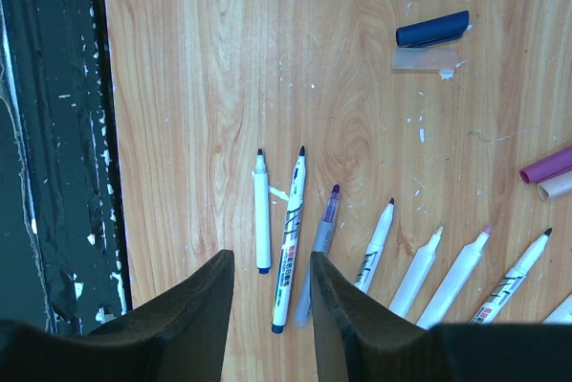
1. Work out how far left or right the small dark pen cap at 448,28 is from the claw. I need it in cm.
Right: 10.3 cm.
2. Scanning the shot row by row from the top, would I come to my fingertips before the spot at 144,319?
Yes.
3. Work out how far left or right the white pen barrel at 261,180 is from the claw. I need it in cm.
Left: 1.1 cm.
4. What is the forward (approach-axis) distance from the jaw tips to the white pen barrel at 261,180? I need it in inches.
3.9 in.
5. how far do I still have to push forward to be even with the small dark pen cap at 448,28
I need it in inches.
5.7 in.
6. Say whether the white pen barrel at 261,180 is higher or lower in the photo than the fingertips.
Higher.
